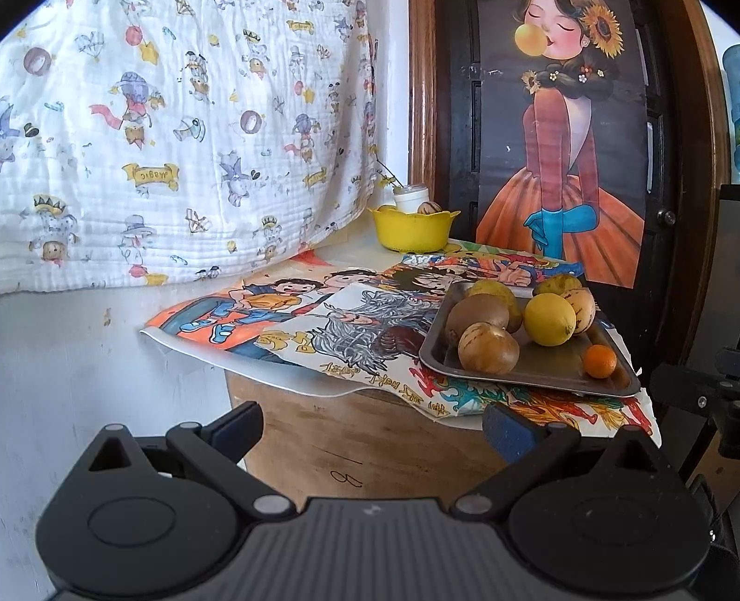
Q1. Report the depth value at pixel (x=229, y=194).
A1. 39.9 centimetres

Q2. Check whether the wooden desk at (x=370, y=445) lies at a greater depth than pixel (x=577, y=406).
A2. Yes

Q3. When you look at this photo, can you tell me which of the two, pixel (x=633, y=404) or pixel (x=571, y=376), is positioned farther away from the camera that took it?
A3. Pixel (x=571, y=376)

Q4. Which of pixel (x=579, y=74) and pixel (x=290, y=53) is at the front, depth-wise?
A4. Pixel (x=290, y=53)

Q5. If I'm looking through this camera, how far away is pixel (x=95, y=448)?
A5. 6.4 centimetres

